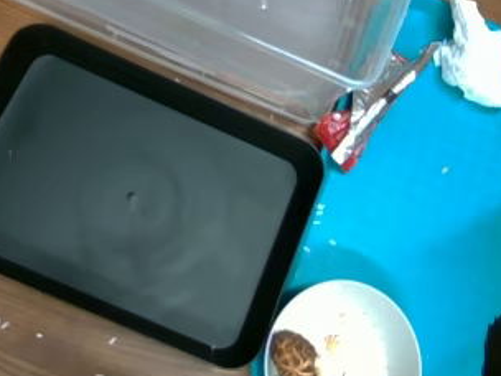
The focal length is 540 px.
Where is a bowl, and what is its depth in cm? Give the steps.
Location: (341, 297)
Edge pixels: (264, 360), (421, 360)
Size in the image = 421 − 264 = 157 px
Physical size ≈ 12.4 cm
Depth = focal length × physical size / size in the image = 540 × 12.4 / 157 = 42.6 cm
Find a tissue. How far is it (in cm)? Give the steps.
Location: (473, 58)
Edge pixels: (460, 88), (500, 30)
Size in the image = √((500 − 460)² + (88 − 30)²) = 70 px
Physical size ≈ 6.4 cm
Depth = focal length × physical size / size in the image = 540 × 6.4 / 70 = 49.4 cm
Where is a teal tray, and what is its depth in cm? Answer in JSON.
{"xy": [473, 218], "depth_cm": 48.5}
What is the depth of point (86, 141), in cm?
43.6
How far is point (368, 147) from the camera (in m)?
0.483
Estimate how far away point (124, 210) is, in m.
0.429
